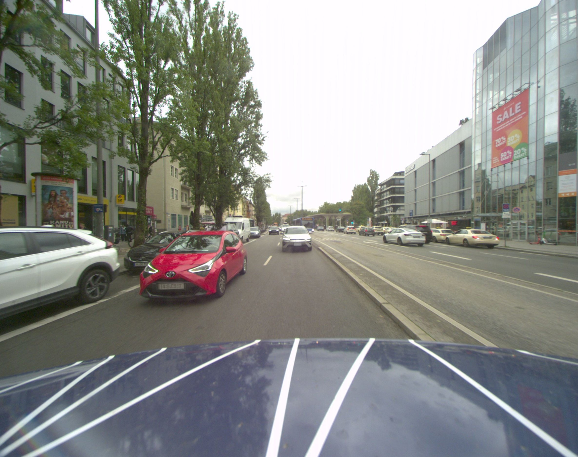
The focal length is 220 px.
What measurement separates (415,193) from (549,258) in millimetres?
59176

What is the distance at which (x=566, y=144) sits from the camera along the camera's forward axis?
20.3 meters

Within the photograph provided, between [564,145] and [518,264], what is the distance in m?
18.4

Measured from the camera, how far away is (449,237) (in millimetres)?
19541

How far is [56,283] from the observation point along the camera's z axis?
4.23 m

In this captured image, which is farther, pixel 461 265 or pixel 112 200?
pixel 112 200

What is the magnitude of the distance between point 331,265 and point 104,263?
22.7ft

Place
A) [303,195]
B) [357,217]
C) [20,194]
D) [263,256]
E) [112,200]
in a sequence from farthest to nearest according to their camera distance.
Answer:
[303,195] → [357,217] → [112,200] → [20,194] → [263,256]

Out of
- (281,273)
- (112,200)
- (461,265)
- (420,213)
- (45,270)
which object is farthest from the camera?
(420,213)

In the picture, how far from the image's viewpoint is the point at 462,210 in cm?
4084

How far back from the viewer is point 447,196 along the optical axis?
46.2 metres

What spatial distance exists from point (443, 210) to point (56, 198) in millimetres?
58347

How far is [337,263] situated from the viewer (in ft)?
28.3

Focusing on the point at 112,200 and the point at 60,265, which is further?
the point at 112,200

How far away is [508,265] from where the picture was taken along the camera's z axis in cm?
880

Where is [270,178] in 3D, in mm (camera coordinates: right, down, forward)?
(-2358, -6499, 29293)

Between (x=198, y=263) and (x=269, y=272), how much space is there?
364 centimetres

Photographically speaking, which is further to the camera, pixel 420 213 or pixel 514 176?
pixel 420 213

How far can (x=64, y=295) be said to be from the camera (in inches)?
172

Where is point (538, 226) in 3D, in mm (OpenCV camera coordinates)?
(26341, -191, 22308)

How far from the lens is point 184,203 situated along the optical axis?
4500cm

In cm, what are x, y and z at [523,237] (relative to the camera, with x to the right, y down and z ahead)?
(2591, 96, 2336)

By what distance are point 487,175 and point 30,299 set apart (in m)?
37.9
